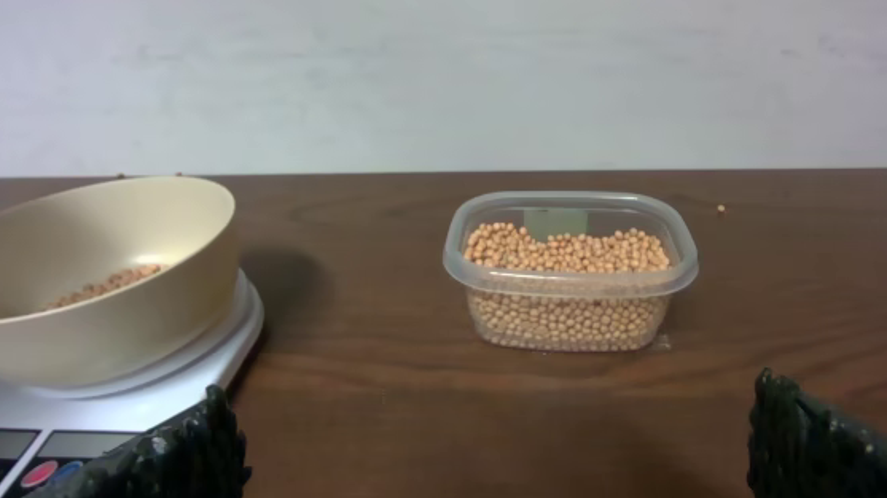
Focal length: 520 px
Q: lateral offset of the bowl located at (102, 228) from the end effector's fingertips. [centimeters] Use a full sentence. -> The TCP must translate sideways to align with the bowl located at (102, 228), by 27.4 cm left.
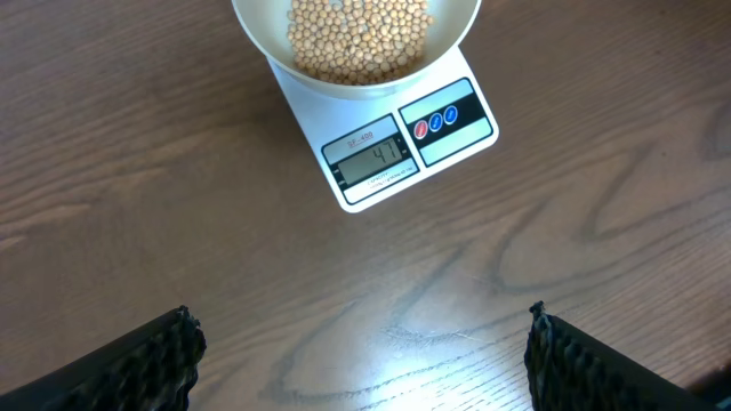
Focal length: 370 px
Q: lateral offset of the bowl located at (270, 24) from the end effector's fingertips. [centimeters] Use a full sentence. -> The TCP must translate sideways to align with the bowl located at (270, 24), by 7.4 cm left.
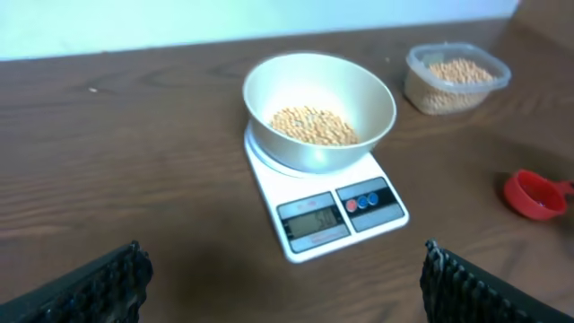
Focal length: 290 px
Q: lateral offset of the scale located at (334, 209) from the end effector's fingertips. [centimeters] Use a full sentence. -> The TCP must translate sideways to align with the scale located at (334, 209), by 5.0 cm right.
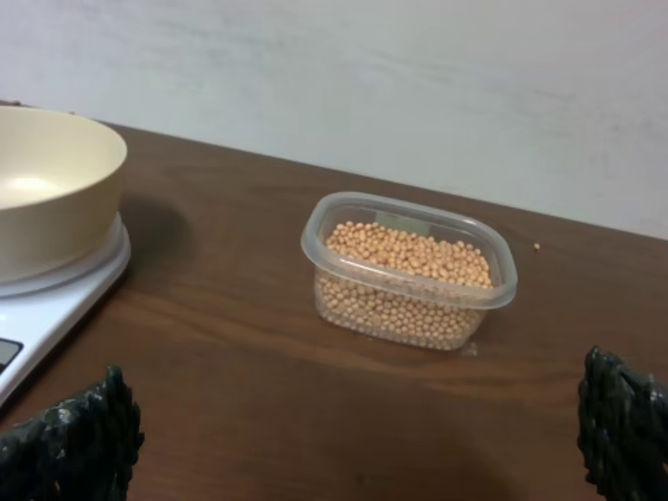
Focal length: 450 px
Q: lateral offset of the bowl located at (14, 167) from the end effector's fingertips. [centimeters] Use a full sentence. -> The TCP must translate sideways to align with the bowl located at (14, 167), by 26.5 cm left.
